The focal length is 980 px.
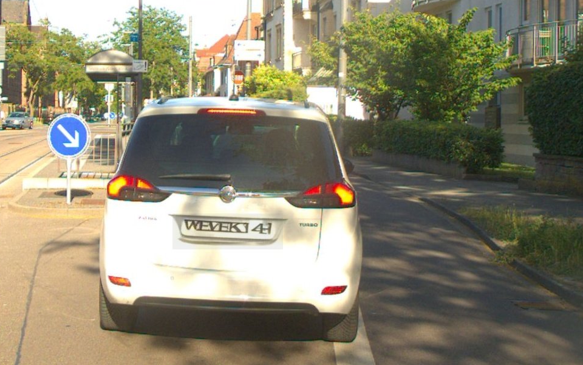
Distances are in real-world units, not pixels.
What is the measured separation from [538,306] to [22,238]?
614 cm

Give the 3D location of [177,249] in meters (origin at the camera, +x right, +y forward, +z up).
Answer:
(-0.73, 6.27, -0.41)

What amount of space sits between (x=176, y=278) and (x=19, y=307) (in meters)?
1.99

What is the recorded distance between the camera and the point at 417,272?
1049 centimetres

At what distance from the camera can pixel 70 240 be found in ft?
37.7

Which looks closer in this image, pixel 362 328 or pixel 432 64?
pixel 362 328

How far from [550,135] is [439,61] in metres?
9.36

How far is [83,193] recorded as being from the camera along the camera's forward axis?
16.6 m

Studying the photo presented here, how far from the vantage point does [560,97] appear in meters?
18.6

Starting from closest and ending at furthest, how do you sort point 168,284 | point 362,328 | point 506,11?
point 168,284 < point 362,328 < point 506,11

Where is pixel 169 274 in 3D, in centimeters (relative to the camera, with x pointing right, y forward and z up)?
(-77, 619, -55)

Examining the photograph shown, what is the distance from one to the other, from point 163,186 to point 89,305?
1914 mm

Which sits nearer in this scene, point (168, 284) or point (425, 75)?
point (168, 284)

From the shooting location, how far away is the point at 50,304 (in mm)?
7781

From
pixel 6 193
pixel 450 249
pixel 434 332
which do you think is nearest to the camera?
pixel 434 332

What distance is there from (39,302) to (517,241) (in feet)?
20.8

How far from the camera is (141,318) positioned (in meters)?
6.25

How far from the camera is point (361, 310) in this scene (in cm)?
722

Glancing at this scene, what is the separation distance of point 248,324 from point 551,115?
1329cm

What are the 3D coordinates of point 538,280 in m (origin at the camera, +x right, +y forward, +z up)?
(2.45, 10.22, -0.91)

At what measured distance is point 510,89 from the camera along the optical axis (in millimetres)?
31870

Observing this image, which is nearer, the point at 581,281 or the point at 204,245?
the point at 204,245

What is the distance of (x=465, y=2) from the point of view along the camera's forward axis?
35.6m
